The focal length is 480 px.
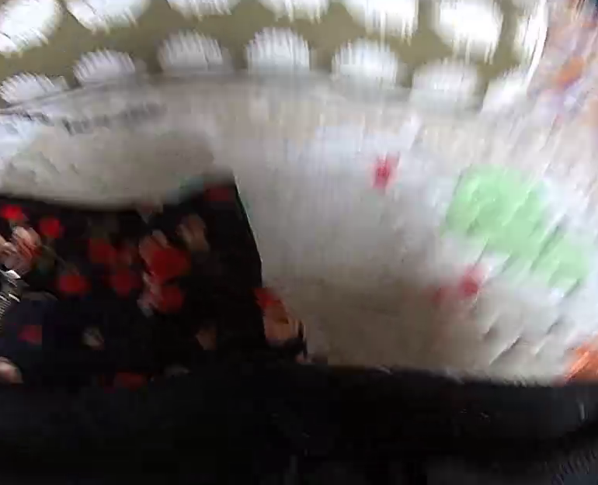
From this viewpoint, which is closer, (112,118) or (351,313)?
(351,313)

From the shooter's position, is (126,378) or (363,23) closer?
(126,378)

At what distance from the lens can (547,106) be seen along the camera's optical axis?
1.310 feet

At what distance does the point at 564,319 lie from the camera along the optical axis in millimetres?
214

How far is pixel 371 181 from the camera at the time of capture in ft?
0.86

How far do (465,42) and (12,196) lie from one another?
267mm

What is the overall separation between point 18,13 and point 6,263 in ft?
0.51

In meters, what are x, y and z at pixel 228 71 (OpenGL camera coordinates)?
(-0.044, 0.106, -0.278)

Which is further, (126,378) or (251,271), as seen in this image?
(251,271)

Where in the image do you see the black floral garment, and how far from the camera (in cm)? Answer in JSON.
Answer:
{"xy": [81, 277], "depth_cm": 17.7}

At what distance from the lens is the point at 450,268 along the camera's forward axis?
226 mm

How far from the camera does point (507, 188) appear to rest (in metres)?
0.28

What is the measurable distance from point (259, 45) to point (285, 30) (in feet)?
0.06

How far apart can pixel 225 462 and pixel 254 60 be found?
0.23 metres

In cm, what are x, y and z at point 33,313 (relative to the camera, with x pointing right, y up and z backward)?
(-10.2, -2.2, -16.1)

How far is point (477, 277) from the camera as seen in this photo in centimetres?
22.5

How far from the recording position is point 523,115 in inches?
14.20

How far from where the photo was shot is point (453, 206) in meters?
0.26
